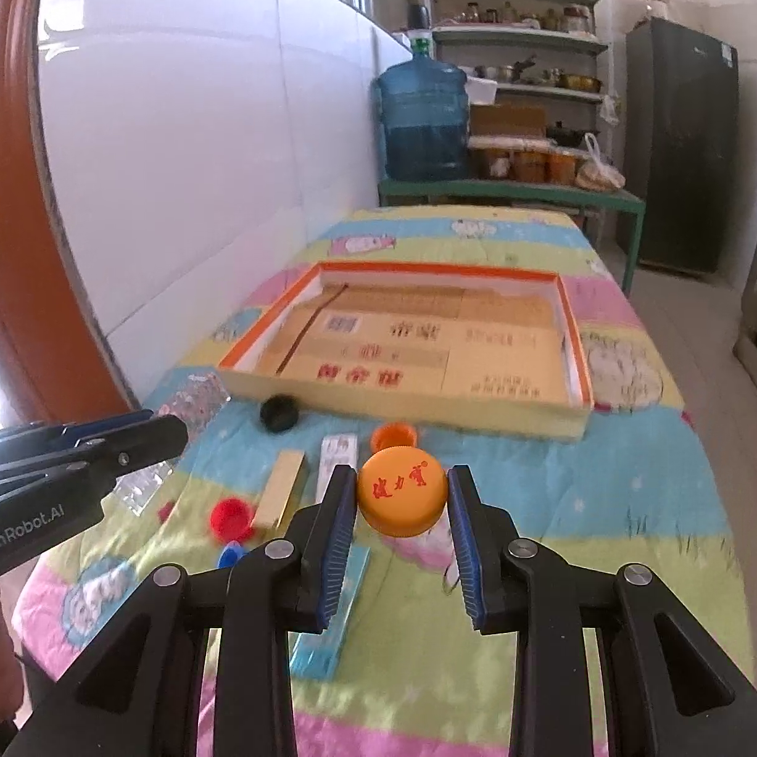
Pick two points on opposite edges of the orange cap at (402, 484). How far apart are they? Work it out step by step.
Actual size ≈ 3.0 cm
Endpoints: (402, 446), (402, 537)
Size in the image = 537 - 446 = 91 px
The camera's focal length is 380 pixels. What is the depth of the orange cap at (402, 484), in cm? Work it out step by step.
Distance = focal length · actual size / size in the image = 380 · 3.0 / 91 = 12.5 cm
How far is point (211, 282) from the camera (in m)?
0.419
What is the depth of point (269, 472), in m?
0.250
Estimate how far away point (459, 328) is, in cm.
36.5
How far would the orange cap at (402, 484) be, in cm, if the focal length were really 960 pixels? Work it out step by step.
Distance = focal length · actual size / size in the image = 960 · 3.0 / 91 = 31.6 cm
